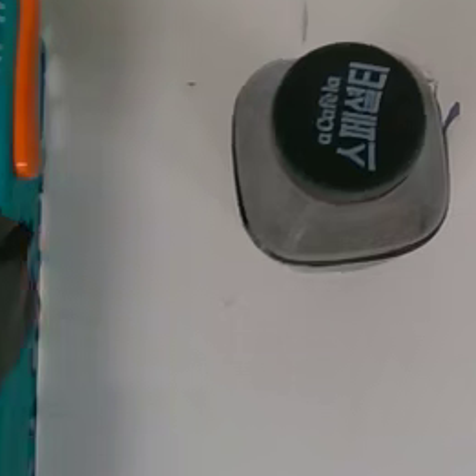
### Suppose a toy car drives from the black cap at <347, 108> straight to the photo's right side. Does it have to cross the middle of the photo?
no

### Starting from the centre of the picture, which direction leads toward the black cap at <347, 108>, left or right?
right

